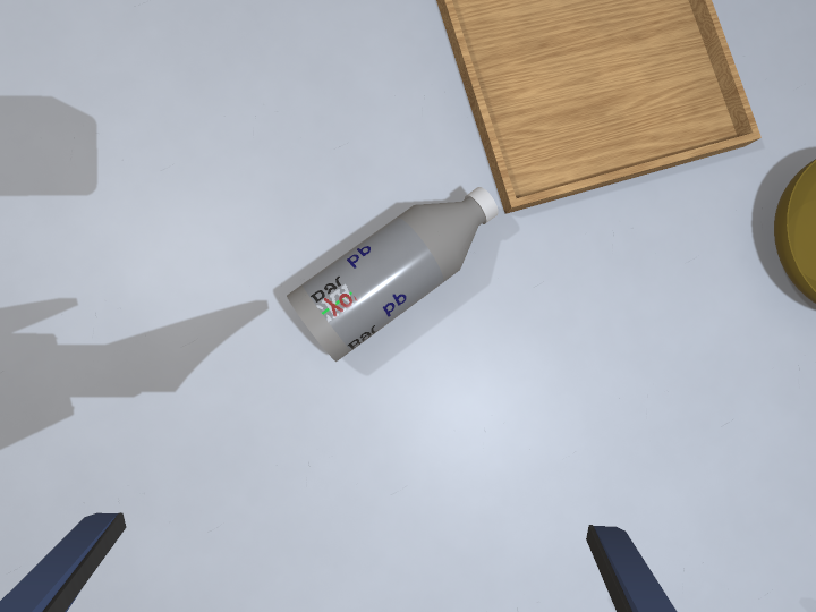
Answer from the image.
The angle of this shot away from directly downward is 7°.
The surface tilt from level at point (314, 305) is 18°.
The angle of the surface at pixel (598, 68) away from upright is 90°.
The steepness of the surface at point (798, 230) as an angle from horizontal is 0°.
